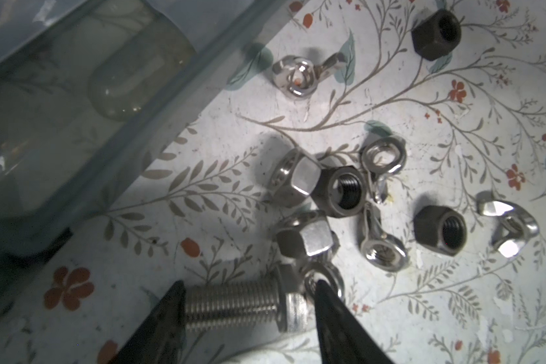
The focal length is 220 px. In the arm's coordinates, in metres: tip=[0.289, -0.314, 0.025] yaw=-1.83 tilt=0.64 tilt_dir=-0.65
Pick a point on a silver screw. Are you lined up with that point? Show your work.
Silver screw: pixel (234, 303)
Going straight down, the gripper lands at: (249, 291)
Offset right in the picture: about -0.007 m
Offset up in the picture: about -0.003 m
Picture right, in the arm's axes = (cos(yaw), sin(yaw)) = (cos(-1.83), sin(-1.83)) = (-0.256, -0.967)
Picture up, in the arm's axes = (-sin(yaw), cos(yaw)) = (0.967, -0.256)
Move = offset right * picture right + offset up * picture up = -0.007 * (-0.256, -0.967) + (-0.003) * (0.967, -0.256) = (-0.001, 0.008) m
New position = tip + move = (0.289, -0.314) + (-0.001, 0.008) = (0.288, -0.306) m
Length of the move = sqrt((-0.001)^2 + 0.008^2) = 0.008 m
Lined up (within 0.02 m)? 0.008 < 0.02, so yes
